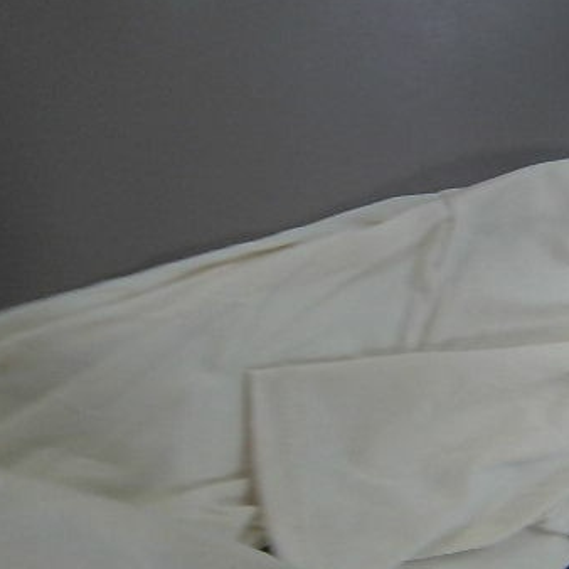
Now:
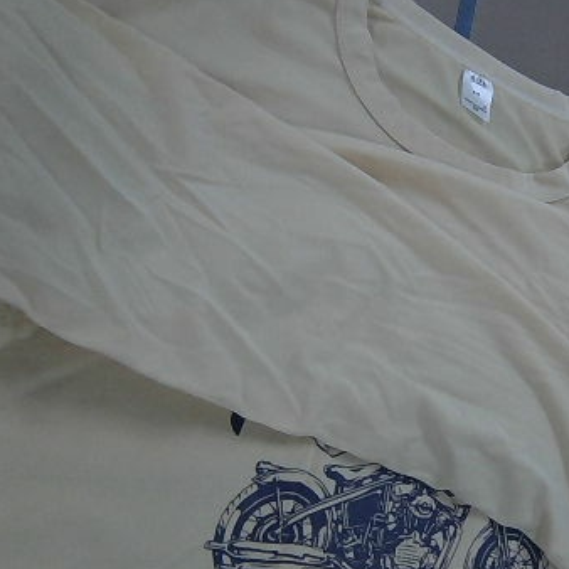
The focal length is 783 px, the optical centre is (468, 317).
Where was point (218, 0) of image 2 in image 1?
[526, 234]
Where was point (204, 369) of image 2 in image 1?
[538, 562]
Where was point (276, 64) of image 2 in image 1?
out of view
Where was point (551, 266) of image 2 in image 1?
out of view
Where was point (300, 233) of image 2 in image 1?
out of view
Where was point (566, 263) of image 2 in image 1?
out of view
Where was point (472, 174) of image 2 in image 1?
out of view
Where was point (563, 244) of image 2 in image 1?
out of view
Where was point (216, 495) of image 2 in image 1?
out of view
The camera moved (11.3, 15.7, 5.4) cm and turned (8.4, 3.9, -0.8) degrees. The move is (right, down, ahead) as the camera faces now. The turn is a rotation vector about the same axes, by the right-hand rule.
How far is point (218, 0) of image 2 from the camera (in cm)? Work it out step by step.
Same point in image 1: (526, 234)
Lens distortion: small
With the camera's turn undone = (526, 234) rotated by (-8.4, -3.9, 0.8) degrees = (473, 350)
Parallax in y = 350 - 0 = 350 px
Pixels from centre = 350 - 317 = 33 px
Depth = (focal length * move down - pixels from centre * move ahead) / parallax = (783 * 15.7 - 33 * 5.4) / 350 = (12293.1 - 178.2) / 350 = 12114.9 / 350 = 34.6 cm
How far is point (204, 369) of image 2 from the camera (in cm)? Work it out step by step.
Same point in image 1: (538, 562)
Lens distortion: small
With the camera's turn undone = (538, 562) rotated by (-8.4, -3.9, 0.8) degrees = (483, 695)
Parallax in y = 695 - 369 = 326 px
Pixels from centre = 695 - 317 = 378 px
Depth = (focal length * move down - pixels from centre * move ahead) / parallax = (783 * 15.7 - 378 * 5.4) / 326 = (12293.1 - 2041.2) / 326 = 10251.9 / 326 = 31.4 cm
